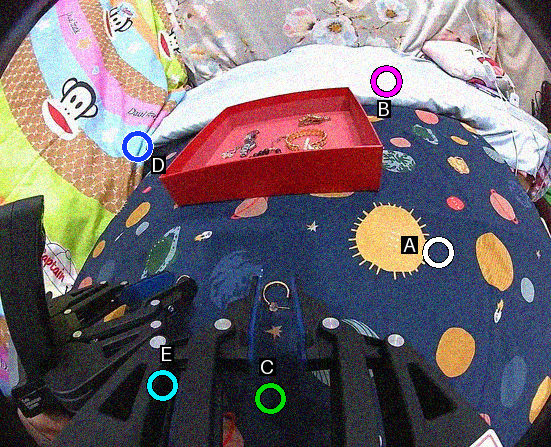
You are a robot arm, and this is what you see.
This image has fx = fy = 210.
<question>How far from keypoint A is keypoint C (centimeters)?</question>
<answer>16.3 centimeters</answer>
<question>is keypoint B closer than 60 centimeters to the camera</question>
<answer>yes</answer>
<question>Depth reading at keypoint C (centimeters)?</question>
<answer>10.5 centimeters</answer>
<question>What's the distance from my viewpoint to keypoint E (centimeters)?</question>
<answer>4.8 centimeters</answer>
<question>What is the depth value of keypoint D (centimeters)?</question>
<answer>42.4 centimeters</answer>
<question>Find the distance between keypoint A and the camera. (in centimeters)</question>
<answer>13.4 centimeters</answer>
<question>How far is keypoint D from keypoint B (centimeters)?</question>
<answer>63.1 centimeters</answer>
